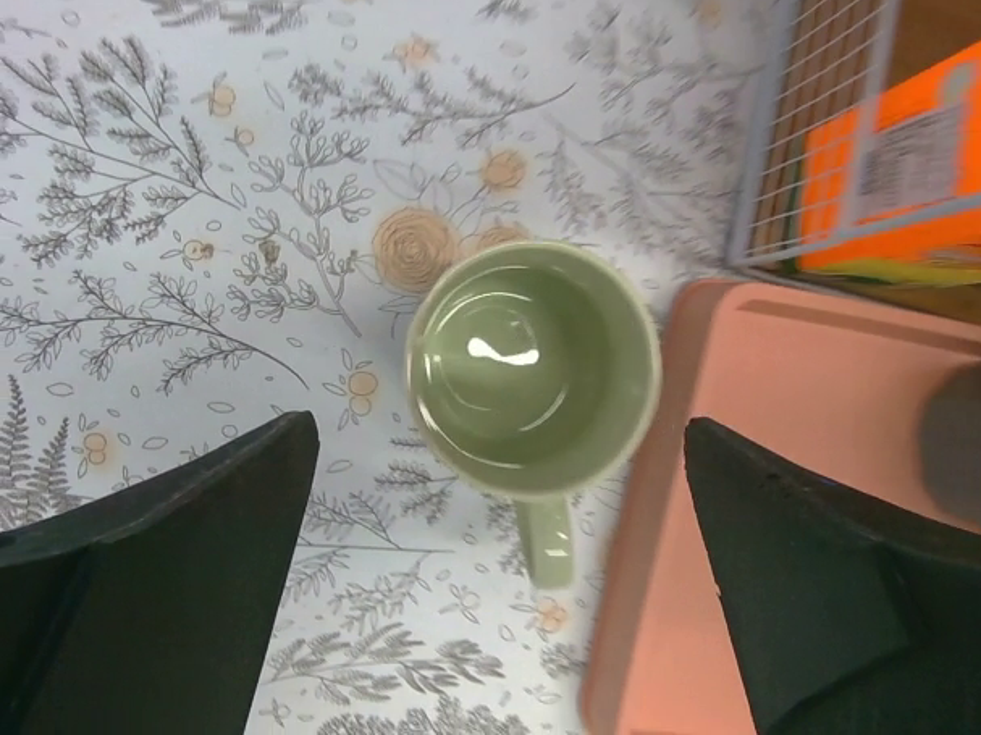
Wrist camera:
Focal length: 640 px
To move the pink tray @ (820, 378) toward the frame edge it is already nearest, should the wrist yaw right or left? left
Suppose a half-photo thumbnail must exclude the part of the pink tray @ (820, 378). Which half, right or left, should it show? left
